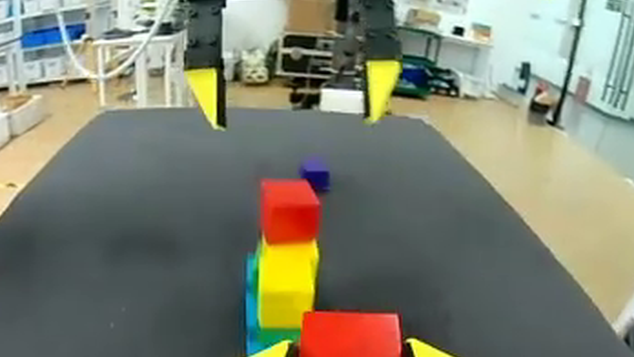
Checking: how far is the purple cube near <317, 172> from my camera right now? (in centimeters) 45.9
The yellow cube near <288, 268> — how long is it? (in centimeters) 5.0
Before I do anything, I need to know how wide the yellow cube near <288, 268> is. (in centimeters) 3.1
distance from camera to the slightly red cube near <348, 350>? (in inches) 4.2
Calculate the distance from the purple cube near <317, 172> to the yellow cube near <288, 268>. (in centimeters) 25.8
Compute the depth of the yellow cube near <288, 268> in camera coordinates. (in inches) 8.4
